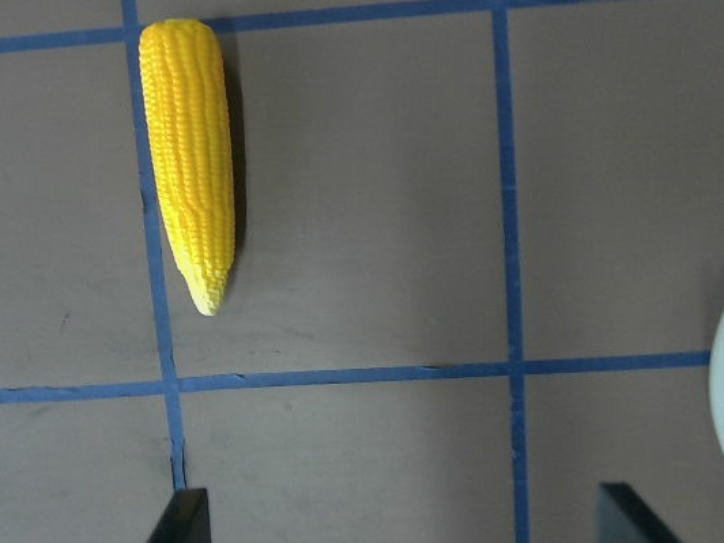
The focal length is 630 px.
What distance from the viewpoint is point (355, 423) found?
1.444ft

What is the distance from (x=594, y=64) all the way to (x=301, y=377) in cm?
28.2

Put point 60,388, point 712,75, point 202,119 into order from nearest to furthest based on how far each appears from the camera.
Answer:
point 202,119 < point 712,75 < point 60,388

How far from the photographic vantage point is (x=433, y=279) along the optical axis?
425mm

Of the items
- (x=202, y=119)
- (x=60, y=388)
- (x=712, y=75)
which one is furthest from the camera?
(x=60, y=388)

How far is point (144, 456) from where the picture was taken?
0.449m

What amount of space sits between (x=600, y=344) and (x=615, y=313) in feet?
0.076

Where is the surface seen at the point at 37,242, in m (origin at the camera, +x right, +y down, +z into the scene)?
(-0.225, -0.020, 0.433)

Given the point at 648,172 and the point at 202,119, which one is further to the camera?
the point at 648,172

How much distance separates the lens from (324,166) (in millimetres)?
419

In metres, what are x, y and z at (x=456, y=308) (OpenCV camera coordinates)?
(0.064, 0.025, 0.427)

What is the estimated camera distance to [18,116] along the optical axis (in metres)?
0.422

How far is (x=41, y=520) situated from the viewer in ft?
1.503

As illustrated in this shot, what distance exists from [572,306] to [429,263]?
3.92 inches

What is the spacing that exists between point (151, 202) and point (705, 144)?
0.366 meters

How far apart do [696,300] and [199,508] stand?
384mm

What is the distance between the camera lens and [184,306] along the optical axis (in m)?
0.435

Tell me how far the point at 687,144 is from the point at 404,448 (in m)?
0.275

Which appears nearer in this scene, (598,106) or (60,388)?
(598,106)

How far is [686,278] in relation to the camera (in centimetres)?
41.8

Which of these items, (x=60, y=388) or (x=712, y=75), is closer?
(x=712, y=75)

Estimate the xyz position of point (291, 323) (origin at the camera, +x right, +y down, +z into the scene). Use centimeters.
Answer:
(-4.8, 3.6, 43.3)

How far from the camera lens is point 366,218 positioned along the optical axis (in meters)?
0.422
